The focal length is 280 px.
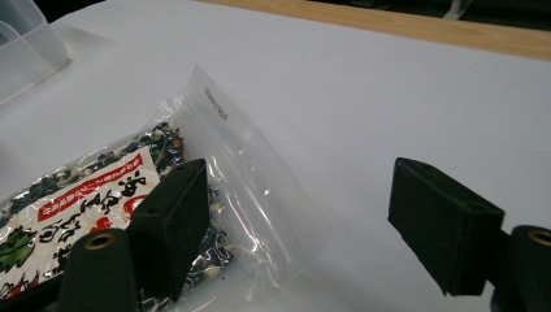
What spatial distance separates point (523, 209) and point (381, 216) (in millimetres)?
73

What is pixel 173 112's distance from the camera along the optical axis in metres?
0.26

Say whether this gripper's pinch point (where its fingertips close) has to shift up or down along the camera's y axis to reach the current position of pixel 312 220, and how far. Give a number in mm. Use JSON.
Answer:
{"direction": "down", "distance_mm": 33}

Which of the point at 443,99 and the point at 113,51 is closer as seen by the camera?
the point at 443,99

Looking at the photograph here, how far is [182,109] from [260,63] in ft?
0.30

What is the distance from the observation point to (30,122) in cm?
30.5

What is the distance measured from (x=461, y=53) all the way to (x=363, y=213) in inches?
6.82

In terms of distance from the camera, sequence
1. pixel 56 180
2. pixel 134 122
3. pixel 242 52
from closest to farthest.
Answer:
pixel 56 180, pixel 134 122, pixel 242 52

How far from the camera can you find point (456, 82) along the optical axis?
21.8cm

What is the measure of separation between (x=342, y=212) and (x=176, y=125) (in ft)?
0.48

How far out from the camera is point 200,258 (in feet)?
0.50

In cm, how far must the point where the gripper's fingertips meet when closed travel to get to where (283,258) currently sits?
7.1

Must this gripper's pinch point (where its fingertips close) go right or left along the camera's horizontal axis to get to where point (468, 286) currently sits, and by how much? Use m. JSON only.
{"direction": "right", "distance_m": 0.040}

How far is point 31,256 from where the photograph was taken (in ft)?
0.57

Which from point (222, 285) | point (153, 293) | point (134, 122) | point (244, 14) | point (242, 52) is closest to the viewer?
point (153, 293)

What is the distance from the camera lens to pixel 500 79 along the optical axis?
0.691 feet

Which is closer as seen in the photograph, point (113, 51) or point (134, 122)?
point (134, 122)

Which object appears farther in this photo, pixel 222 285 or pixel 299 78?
pixel 299 78

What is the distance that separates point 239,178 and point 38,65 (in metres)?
0.34

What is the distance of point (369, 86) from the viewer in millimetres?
234

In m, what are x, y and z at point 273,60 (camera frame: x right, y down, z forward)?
(-0.001, -0.096, 0.285)

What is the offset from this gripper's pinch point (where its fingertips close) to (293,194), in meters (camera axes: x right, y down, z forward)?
(0.003, 0.019, 0.074)

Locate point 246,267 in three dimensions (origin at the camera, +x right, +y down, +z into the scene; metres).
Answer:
(-0.016, 0.063, 0.159)

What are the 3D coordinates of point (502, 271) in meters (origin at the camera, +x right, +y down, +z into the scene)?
(0.053, 0.027, 0.065)

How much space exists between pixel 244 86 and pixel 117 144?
0.400ft

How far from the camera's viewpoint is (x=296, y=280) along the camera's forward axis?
152mm

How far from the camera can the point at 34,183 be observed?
21.6 cm
